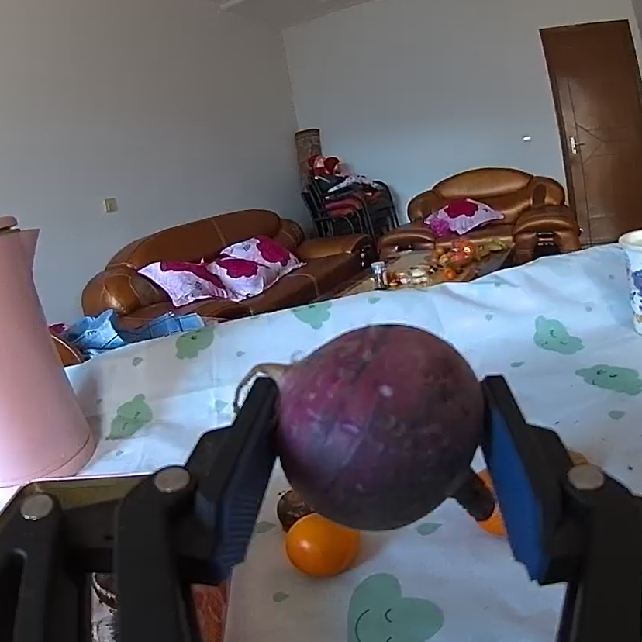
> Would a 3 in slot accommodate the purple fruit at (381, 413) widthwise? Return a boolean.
True
